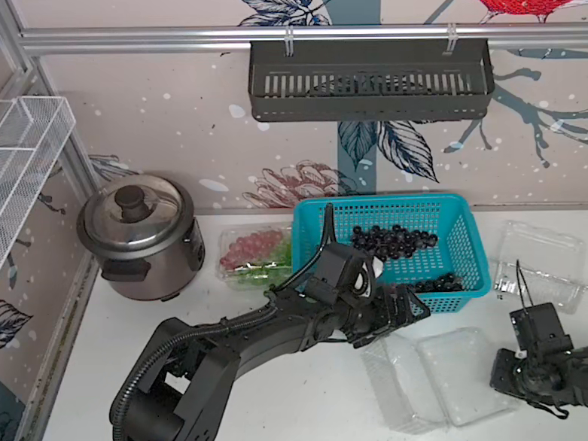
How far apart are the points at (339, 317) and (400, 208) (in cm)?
53.3
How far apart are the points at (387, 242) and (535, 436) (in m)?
0.447
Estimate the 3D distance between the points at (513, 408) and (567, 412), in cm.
15.8
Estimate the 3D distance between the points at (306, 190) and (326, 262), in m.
0.500
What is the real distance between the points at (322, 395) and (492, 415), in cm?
29.5
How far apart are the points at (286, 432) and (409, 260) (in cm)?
43.9
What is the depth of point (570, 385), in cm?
67.6
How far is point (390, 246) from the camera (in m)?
1.097
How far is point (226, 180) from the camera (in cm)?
122.5
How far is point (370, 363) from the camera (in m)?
0.889
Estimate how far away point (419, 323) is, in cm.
103.2
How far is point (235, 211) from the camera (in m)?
1.277
